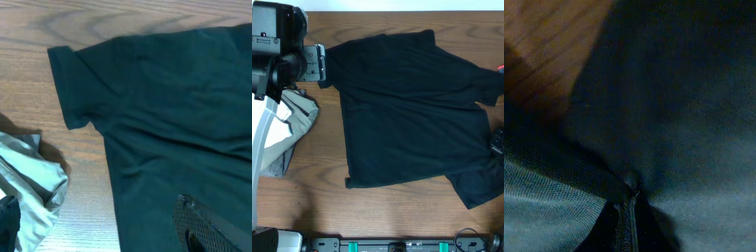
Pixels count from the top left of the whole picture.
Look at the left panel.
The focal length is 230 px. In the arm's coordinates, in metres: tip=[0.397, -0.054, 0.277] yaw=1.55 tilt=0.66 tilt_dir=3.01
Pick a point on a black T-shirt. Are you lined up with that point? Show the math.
Black T-shirt: pixel (200, 119)
Where the gripper would land, going straight down: (81, 180)
Gap right in the picture ≈ 0.209 m
Gap up in the picture ≈ 0.107 m
Picture right, in the arm's axes = (cos(yaw), sin(yaw)) = (cos(1.55), sin(1.55)) = (0.021, 1.000)
Picture up, in the arm's axes = (-sin(yaw), cos(yaw)) = (-1.000, 0.021)
Move = gap right * picture right + gap up * picture up = 0.209 * (0.021, 1.000) + 0.107 * (-1.000, 0.021) = (-0.103, 0.211) m
Target = tip + move = (0.397, -0.054) + (-0.103, 0.211) = (0.294, 0.157) m
Length of the move = sqrt((-0.103)^2 + 0.211^2) = 0.235 m
Lined up (within 0.02 m)? 0.235 >= 0.02, so no
